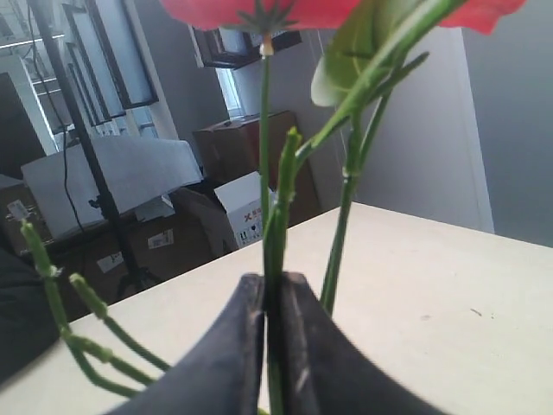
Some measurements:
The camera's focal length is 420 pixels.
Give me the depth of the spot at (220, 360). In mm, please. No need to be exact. About 74 mm.
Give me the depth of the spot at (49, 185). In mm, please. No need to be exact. About 2033 mm.
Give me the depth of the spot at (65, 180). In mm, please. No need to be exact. About 2016 mm.
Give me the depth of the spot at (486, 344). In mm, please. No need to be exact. About 391 mm.
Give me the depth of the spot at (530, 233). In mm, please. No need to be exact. About 913 mm.
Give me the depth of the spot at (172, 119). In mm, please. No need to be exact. About 3268 mm.
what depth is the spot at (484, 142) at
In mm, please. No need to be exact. About 945 mm.
